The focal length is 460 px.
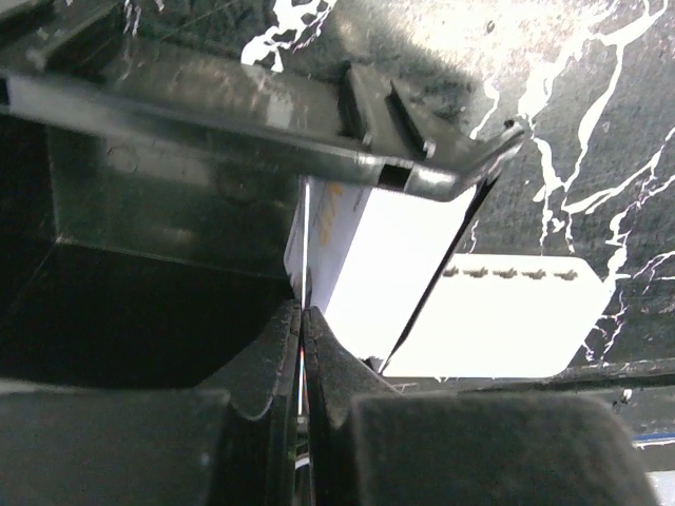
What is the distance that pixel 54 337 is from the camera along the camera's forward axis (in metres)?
0.169

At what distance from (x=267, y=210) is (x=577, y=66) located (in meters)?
0.134

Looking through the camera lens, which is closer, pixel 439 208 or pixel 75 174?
pixel 439 208

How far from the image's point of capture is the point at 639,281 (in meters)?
0.253

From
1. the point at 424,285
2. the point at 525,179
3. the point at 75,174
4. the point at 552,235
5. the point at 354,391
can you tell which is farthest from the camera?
the point at 552,235

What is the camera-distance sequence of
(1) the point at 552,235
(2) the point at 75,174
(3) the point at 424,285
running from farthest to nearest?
(1) the point at 552,235 → (2) the point at 75,174 → (3) the point at 424,285

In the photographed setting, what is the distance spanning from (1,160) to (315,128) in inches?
4.27

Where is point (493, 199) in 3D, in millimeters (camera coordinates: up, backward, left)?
(24, -212, -70)

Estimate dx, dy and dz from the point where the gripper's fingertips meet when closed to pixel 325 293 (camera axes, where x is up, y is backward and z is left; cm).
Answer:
(0.4, -2.0, -0.7)

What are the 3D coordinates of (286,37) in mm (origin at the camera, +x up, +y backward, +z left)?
(77, -161, 18)

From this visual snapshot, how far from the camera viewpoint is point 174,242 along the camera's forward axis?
0.685 feet

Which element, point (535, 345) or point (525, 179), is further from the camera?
point (535, 345)

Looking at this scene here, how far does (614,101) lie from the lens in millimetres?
187

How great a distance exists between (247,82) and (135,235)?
0.331 ft

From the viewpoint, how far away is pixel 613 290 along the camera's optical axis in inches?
10.06

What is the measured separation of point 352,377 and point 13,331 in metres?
0.149

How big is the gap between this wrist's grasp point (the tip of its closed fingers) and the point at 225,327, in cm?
6.4

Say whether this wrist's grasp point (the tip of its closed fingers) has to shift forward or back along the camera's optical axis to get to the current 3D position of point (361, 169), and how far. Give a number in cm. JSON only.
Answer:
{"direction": "back", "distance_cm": 4.2}

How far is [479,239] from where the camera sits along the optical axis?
226 mm

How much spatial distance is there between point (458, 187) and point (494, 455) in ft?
0.292

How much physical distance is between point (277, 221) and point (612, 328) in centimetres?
20.9

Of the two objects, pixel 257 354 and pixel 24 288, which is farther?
pixel 24 288

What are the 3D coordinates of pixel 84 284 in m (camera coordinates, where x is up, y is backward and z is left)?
(-0.014, -0.191, 0.110)

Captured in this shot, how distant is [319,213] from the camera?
0.589 feet

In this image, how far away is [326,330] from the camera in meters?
0.114

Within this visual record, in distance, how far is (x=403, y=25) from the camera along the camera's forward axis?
0.163 m

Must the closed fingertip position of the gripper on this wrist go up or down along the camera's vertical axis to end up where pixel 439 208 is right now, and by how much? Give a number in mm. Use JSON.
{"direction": "up", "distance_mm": 33}
